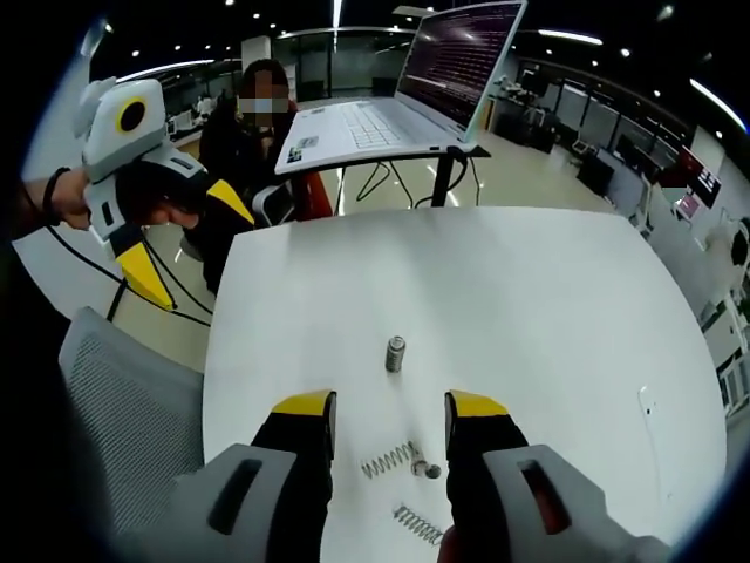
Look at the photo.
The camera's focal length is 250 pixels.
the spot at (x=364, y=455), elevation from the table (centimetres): 0.0
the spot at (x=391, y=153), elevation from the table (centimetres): 13.5
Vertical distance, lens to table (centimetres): 24.3
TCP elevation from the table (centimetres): 10.7
